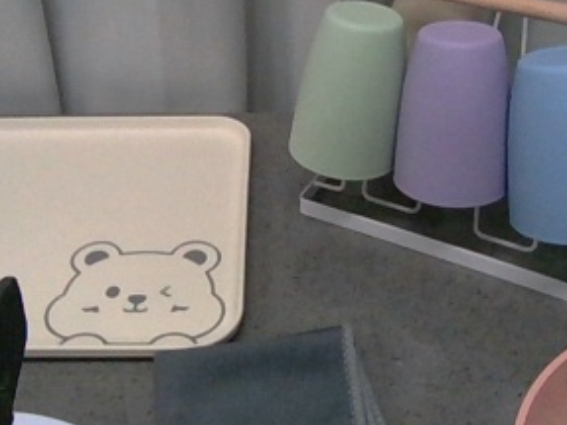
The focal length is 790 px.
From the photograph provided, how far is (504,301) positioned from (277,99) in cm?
30.8

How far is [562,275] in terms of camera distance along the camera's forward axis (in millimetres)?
540

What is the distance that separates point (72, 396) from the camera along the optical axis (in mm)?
472

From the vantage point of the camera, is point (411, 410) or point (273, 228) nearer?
point (411, 410)

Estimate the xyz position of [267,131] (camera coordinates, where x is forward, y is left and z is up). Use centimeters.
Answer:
(70.6, 1.4, 7.4)

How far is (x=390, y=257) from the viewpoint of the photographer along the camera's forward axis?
0.57 m

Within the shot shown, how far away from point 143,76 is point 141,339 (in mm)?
289

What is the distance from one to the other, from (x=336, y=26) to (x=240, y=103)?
25.1cm

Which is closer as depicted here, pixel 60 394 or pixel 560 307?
pixel 60 394

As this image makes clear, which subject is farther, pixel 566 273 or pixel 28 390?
pixel 566 273

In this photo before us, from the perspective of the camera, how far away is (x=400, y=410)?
0.46 metres

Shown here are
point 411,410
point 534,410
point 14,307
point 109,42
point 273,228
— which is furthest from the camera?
point 109,42

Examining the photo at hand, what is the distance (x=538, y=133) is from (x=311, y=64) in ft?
0.51

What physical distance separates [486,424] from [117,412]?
208 millimetres

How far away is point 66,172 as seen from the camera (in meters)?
0.65

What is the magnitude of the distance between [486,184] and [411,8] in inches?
5.47

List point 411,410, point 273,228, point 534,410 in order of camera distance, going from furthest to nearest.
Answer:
1. point 273,228
2. point 411,410
3. point 534,410

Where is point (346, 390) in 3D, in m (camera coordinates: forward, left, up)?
(0.457, -0.035, -0.099)

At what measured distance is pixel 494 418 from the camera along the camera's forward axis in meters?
0.46

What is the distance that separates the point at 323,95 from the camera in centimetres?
52.7

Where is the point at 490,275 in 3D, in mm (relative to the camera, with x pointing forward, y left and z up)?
(552, -143, -42)

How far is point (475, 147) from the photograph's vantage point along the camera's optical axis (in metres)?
0.49

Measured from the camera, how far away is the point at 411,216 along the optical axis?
58.7 cm
